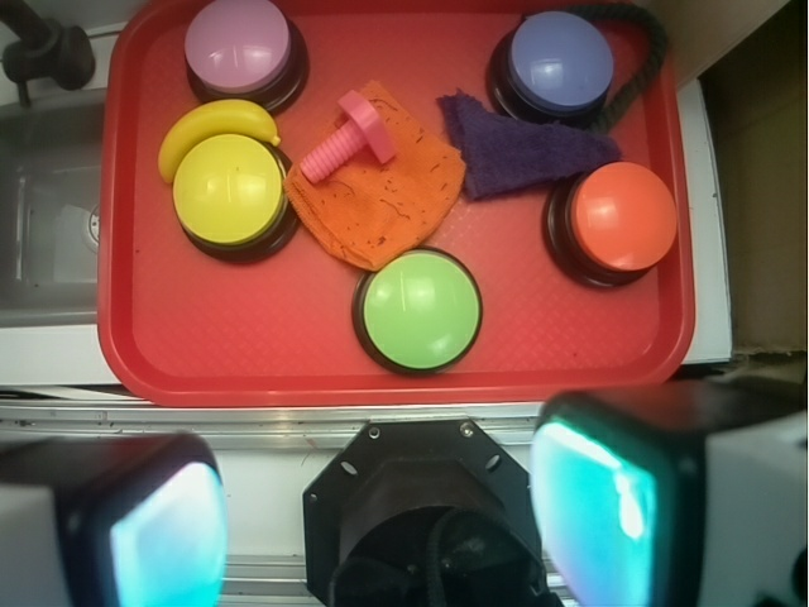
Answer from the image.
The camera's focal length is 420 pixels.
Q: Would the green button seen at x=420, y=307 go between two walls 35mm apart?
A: No.
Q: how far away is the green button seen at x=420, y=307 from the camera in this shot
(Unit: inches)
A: Around 10.0in.
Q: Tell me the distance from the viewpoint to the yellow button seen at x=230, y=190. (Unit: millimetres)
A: Around 255mm.
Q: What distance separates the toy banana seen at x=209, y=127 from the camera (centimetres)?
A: Around 26.1cm.
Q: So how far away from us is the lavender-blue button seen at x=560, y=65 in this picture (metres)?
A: Around 0.265m.
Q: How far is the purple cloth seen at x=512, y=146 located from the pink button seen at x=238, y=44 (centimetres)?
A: Around 19.4cm.
